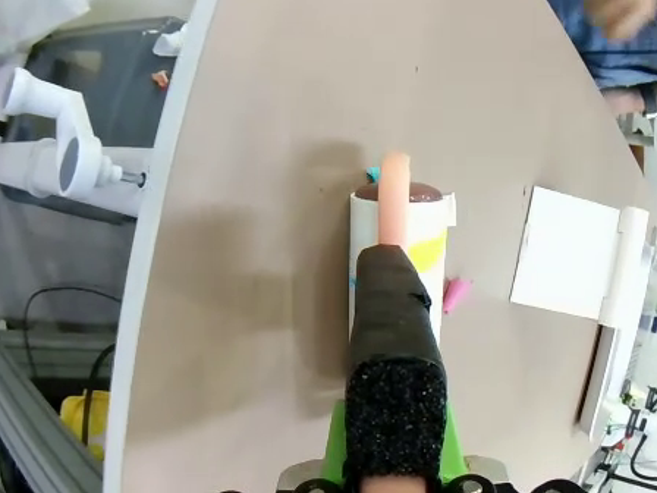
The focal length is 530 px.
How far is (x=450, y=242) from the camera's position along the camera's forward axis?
1.116ft

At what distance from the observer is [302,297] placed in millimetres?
244

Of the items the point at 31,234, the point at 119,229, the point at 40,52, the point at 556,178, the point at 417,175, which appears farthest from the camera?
the point at 119,229

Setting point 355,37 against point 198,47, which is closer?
point 198,47

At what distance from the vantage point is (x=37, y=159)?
1.706 feet

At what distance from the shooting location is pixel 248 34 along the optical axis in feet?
0.642

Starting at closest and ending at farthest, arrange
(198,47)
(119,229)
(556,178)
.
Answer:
(198,47) < (556,178) < (119,229)

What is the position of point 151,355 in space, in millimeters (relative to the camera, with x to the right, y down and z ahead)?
(-66, 40, 187)

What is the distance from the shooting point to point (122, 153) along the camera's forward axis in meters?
0.340

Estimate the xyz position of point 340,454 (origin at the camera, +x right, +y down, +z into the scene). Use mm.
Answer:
(3, 47, 114)

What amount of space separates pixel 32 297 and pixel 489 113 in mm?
846

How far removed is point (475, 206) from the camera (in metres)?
0.360

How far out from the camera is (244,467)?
23.2 centimetres

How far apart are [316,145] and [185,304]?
0.298ft

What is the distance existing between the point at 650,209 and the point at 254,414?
107.1 cm

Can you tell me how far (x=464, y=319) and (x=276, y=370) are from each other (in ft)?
0.598

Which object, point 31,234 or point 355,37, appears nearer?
point 355,37

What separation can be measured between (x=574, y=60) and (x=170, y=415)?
1.632 feet

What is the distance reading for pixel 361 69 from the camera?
0.811 ft

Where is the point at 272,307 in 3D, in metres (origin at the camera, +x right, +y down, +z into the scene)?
(-0.025, 0.026, 0.230)

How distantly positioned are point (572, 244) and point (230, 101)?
344mm

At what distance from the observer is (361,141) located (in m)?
0.256

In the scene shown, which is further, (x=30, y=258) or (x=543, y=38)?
(x=30, y=258)
